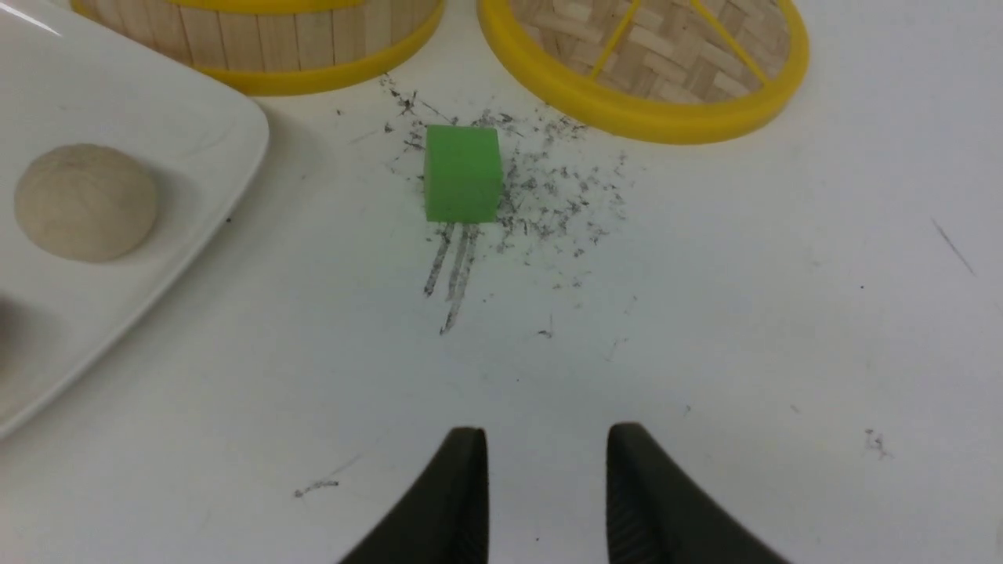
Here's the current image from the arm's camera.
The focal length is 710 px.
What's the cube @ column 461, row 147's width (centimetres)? 4 centimetres
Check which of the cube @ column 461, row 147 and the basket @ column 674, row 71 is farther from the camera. the basket
